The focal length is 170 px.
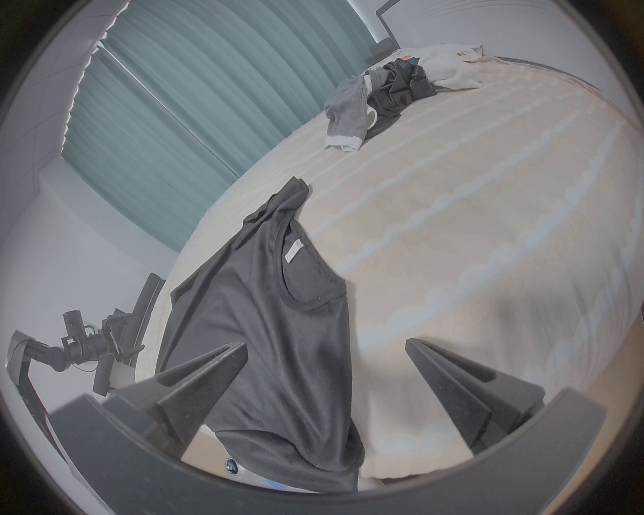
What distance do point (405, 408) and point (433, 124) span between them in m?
0.37

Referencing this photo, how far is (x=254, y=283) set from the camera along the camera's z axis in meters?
0.22

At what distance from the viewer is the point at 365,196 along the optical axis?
0.691 feet

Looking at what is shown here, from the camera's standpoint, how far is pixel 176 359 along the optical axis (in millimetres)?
265

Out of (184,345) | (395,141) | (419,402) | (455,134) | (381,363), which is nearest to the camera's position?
(419,402)

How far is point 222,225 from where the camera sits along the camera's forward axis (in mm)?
593

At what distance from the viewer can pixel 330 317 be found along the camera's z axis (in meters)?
0.14

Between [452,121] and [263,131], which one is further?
[263,131]

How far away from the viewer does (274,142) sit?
4.477ft

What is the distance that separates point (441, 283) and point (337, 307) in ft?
0.27

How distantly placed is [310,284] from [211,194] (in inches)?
79.64

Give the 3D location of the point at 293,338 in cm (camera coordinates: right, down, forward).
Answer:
(-2.5, 7.5, 15.3)

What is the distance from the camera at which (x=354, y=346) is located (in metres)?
0.12

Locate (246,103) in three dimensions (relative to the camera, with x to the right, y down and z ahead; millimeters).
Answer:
(-618, -1270, 1070)

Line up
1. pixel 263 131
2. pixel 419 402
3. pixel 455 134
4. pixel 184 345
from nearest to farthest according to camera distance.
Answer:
1. pixel 419 402
2. pixel 455 134
3. pixel 184 345
4. pixel 263 131

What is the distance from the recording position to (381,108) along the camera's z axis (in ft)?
0.95

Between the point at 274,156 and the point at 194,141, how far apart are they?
116.8 centimetres

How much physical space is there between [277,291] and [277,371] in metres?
0.09

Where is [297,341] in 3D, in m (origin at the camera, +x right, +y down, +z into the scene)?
(-0.022, 0.076, 0.149)

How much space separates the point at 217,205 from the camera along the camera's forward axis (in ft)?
3.56

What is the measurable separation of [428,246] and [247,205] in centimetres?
53.3

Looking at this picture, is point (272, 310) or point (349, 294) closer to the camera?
point (349, 294)

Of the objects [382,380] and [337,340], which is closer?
[382,380]
